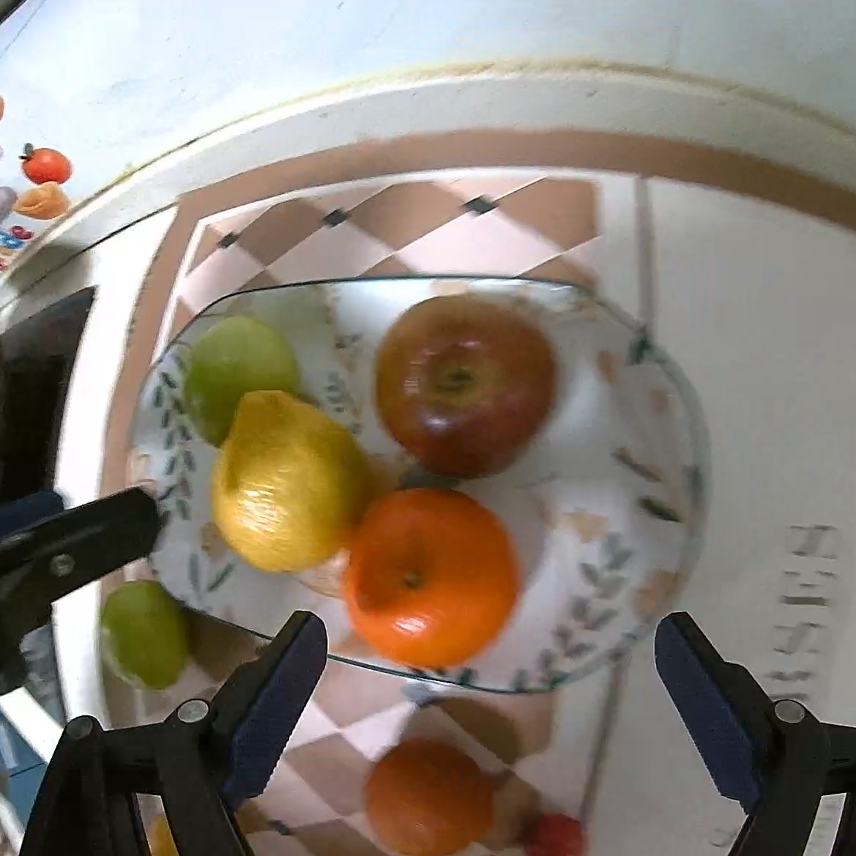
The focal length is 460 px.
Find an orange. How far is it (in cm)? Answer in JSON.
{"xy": [429, 573], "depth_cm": 13.4}
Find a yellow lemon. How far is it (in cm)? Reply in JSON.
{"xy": [287, 479], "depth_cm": 13.5}
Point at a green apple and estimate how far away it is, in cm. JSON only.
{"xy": [235, 368], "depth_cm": 15.2}
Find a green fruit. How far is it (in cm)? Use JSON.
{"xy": [143, 633], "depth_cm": 17.1}
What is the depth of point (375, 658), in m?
0.17
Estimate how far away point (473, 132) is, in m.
0.20
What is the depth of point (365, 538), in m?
0.14
